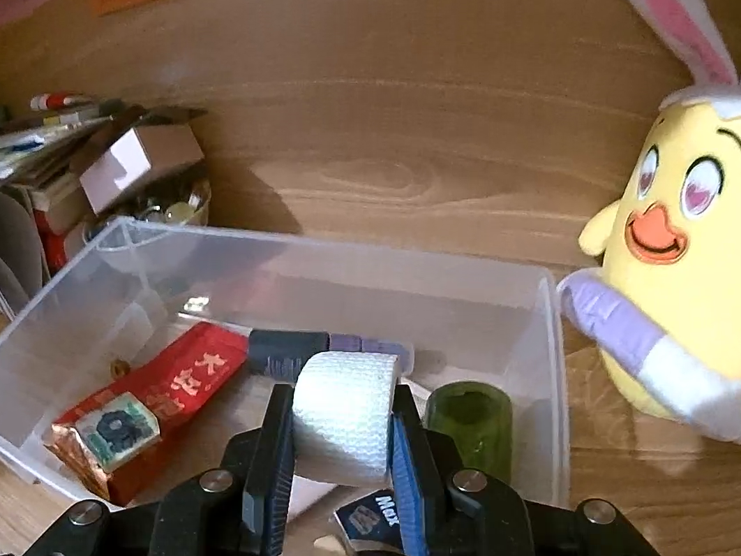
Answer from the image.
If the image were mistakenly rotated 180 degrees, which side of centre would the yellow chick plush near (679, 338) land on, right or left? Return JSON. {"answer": "left"}
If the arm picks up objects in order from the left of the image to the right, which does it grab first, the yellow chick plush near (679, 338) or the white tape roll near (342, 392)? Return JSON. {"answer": "the white tape roll"}
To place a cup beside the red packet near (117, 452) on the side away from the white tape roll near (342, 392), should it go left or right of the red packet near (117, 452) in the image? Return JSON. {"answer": "left"}
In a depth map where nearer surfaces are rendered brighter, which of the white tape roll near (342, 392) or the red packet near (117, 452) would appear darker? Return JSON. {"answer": "the red packet"}
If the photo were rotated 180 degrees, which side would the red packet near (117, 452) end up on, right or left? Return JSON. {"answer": "right"}
